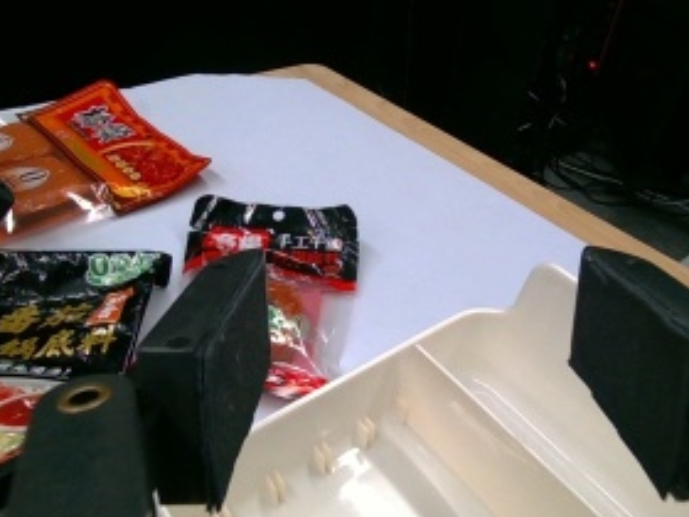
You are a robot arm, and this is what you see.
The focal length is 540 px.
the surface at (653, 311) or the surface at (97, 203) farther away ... The surface at (97, 203).
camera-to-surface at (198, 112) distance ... 0.55m.
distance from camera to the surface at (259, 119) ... 0.54m.
